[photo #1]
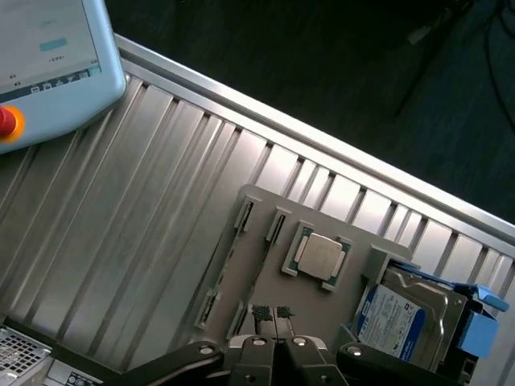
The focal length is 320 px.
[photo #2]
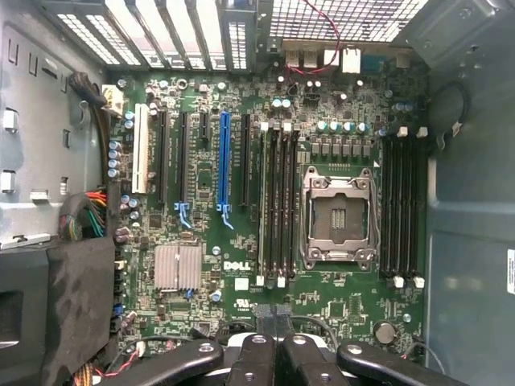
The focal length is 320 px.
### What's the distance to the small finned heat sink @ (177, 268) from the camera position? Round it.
Its depth is about 31 centimetres.

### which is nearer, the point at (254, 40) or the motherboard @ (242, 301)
I'd say the point at (254, 40).

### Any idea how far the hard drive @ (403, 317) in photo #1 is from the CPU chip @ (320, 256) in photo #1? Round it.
Roughly 10 centimetres.

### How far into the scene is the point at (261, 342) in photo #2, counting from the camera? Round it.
About 10 centimetres.

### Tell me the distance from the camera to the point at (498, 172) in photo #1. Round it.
Approximately 126 centimetres.

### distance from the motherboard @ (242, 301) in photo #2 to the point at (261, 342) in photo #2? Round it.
Just about 23 centimetres.

